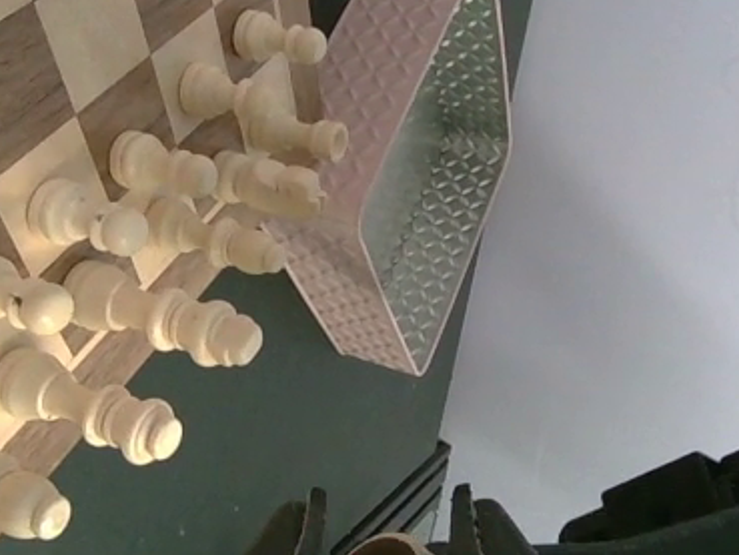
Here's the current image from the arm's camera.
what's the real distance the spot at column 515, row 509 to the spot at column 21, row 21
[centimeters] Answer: Around 69.9 cm, point to point.
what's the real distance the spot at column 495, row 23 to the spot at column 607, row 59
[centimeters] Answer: Around 32.0 cm, point to point.
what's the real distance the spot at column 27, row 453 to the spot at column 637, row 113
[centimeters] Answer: Around 61.4 cm, point to point.
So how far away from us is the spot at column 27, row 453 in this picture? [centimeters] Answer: Estimated at 21.0 cm.
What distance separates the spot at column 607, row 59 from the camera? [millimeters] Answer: Its depth is about 696 mm.
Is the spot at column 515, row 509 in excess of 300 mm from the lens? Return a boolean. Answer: True
